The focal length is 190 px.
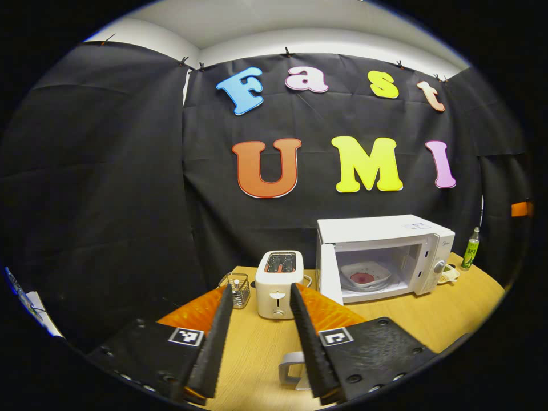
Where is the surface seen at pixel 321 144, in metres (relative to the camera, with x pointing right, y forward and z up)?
(0.208, 0.743, 0.303)

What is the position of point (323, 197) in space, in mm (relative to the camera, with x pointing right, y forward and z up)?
(211, 749, 37)

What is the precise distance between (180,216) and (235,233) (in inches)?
10.31

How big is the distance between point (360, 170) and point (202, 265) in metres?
0.892

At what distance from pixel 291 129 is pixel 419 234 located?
680mm

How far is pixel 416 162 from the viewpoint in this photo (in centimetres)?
67.4

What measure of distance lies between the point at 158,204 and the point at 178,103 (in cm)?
58.2

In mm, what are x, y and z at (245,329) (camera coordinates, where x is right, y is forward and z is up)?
(-69, 356, -354)

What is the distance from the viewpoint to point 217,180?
2.508ft

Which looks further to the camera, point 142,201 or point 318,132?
point 318,132

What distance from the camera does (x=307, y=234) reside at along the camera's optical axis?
0.748m

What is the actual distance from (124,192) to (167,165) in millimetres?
233

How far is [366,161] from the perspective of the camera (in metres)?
0.723

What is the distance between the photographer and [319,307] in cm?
9.8

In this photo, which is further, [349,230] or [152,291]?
[152,291]

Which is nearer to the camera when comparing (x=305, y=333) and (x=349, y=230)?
(x=305, y=333)

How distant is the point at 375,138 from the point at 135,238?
1155 millimetres

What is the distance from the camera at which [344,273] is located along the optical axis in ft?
1.750

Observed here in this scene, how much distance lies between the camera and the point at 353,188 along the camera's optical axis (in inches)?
28.93

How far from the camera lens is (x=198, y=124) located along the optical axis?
29.95 inches

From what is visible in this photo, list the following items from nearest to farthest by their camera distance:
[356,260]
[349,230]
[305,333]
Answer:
[305,333] < [349,230] < [356,260]

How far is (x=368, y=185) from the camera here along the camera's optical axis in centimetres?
72.6

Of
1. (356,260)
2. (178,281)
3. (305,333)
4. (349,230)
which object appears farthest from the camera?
(178,281)
